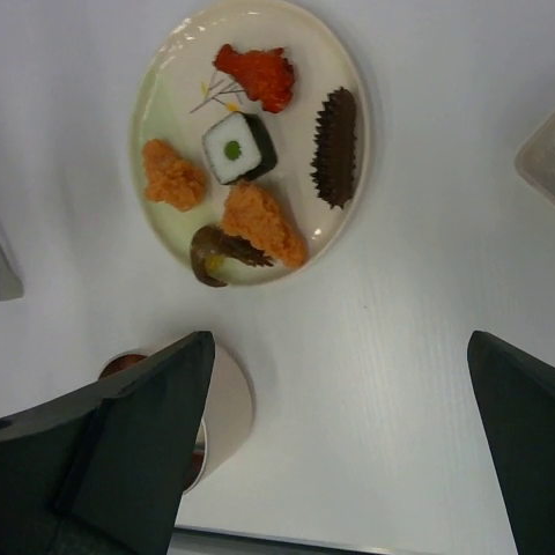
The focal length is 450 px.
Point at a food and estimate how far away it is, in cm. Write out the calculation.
Location: (266, 78)
Edges: (244, 87), (279, 47)
Span in pixels = √((279 - 244)² + (87 - 47)²) = 53 px
Physical span ≈ 3.5 cm
Depth = focal length × physical span / span in pixels = 450 × 3.5 / 53 = 29.7 cm
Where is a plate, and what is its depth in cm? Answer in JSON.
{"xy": [176, 109], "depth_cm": 35.8}
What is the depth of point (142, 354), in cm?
32.9
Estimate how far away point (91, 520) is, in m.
0.079
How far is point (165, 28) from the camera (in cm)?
36.0
